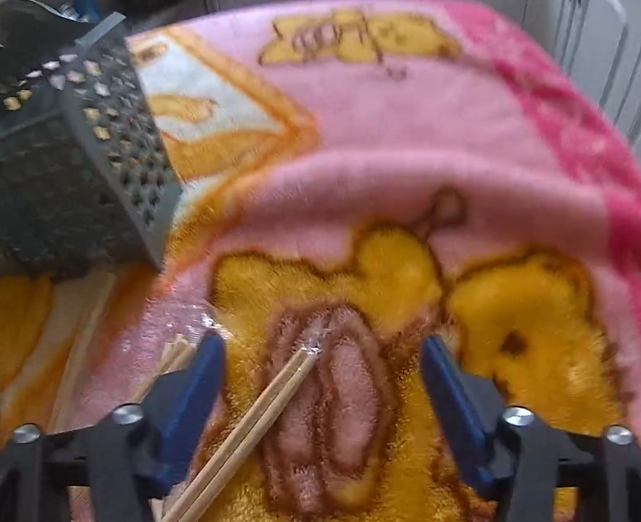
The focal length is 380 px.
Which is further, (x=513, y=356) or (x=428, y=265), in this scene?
(x=428, y=265)

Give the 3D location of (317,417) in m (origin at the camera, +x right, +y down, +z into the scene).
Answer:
(-0.001, 0.064, 0.144)

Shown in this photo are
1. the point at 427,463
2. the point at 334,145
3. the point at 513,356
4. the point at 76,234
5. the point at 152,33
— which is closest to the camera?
the point at 427,463

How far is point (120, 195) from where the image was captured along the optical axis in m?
0.153

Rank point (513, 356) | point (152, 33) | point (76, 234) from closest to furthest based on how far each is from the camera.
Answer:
point (513, 356)
point (76, 234)
point (152, 33)

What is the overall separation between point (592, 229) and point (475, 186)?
0.076 m

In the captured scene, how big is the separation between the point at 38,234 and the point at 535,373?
26.8 cm

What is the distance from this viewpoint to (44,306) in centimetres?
18.6

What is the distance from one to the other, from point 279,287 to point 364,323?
1.77 inches

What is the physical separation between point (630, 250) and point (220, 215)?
24.5 cm

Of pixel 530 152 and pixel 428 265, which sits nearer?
pixel 428 265

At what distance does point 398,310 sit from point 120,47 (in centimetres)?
18.7

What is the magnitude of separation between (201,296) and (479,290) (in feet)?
0.450

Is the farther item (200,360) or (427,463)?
(427,463)

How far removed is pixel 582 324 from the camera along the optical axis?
0.491ft

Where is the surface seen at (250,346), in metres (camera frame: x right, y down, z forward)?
(-0.032, 0.039, 0.164)

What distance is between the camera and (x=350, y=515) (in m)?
0.119

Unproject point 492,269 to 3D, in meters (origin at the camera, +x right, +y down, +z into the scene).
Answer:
(0.086, 0.005, 0.174)

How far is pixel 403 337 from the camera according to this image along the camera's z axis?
16.0 cm

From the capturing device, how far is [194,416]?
85 millimetres

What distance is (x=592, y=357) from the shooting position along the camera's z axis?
0.458 feet

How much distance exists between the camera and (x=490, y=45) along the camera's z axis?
32.0cm

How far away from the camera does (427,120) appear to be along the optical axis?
24.7 cm
